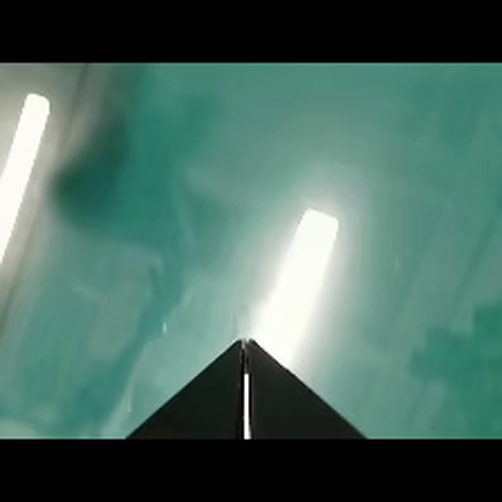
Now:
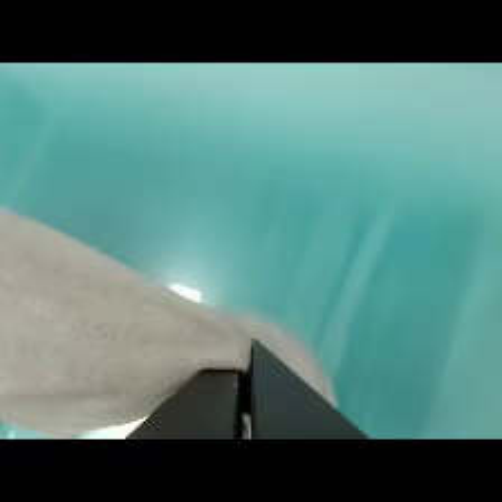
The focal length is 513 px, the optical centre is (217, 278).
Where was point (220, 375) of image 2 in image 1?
on the gripper
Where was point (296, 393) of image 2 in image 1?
on the gripper
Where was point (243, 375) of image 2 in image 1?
on the gripper
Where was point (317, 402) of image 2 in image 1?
on the gripper
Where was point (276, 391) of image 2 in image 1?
on the gripper
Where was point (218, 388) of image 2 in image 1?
on the gripper
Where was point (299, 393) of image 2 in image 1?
on the gripper
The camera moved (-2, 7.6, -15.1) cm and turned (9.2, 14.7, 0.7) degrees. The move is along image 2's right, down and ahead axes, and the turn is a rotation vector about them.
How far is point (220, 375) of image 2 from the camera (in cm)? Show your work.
Match in image 1: it moves with the camera, so can't triangulate
Depth by eye: about 13.9 cm
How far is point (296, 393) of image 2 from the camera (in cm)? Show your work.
Match in image 1: it moves with the camera, so can't triangulate
Depth by eye: about 12.6 cm
